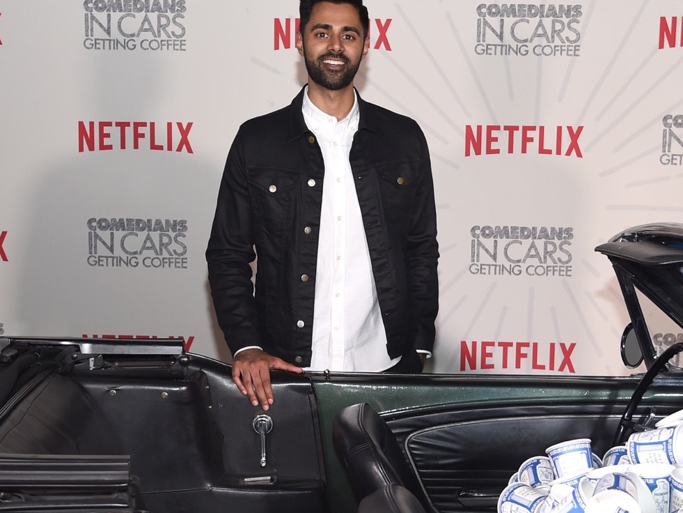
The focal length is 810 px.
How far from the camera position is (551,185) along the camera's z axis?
367 centimetres

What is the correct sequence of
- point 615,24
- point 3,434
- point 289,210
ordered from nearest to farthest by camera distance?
point 3,434 < point 289,210 < point 615,24

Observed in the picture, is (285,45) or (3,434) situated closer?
(3,434)

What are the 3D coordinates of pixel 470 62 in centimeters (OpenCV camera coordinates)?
(59, -88, 363)

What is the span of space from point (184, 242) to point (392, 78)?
1.22 meters

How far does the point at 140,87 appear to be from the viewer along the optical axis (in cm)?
371

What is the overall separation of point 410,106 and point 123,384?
84.1 inches

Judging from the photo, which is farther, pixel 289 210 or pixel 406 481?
pixel 289 210

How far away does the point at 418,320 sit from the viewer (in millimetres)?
2591

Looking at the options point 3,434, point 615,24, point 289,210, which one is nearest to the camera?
point 3,434

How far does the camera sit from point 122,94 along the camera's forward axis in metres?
3.72

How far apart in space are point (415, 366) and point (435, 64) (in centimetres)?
162

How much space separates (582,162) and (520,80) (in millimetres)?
468

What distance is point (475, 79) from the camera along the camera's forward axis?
364cm

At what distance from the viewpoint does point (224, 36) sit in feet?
12.0

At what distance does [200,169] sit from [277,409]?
194cm

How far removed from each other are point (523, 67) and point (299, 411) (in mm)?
2224

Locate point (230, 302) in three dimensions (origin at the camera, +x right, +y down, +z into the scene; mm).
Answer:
(-334, 137, 2427)

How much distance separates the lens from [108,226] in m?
3.78

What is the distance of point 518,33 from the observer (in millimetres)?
3598

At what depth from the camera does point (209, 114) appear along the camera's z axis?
3.69 m

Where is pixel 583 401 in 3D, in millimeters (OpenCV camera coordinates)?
(601, 361, 2000)
